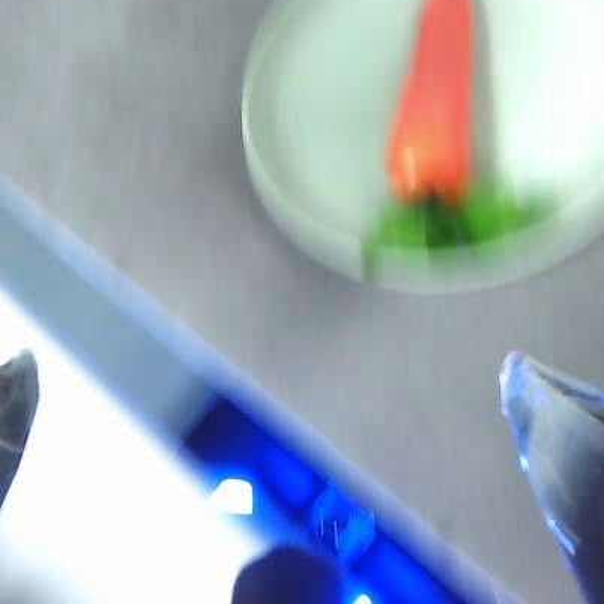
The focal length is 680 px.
Q1. For alignment with the pale green plate near [573, 92], how should the TCP move across and up or down in its own frame?
(1) right by 14.1 cm; up by 2.2 cm
(2) left by 14.1 cm; down by 2.2 cm
(3) left by 14.1 cm; up by 2.2 cm
(4) right by 14.1 cm; down by 2.2 cm
A1. (1) right by 14.1 cm; up by 2.2 cm

Q2. Along the gripper's pointing direction, would the pale green plate near [573, 92] lie beyond a 30 cm advance?
(1) No
(2) Yes
A2. (1) No

Q3. Estimate the left/right move needed to align the gripper with the carrot near [430, 146].
(1) right by 6.9 cm
(2) left by 6.9 cm
A3. (1) right by 6.9 cm

Q4. how far ahead along the gripper direction is the carrot near [430, 146]
(1) 18.2 cm
(2) 8.3 cm
A4. (1) 18.2 cm

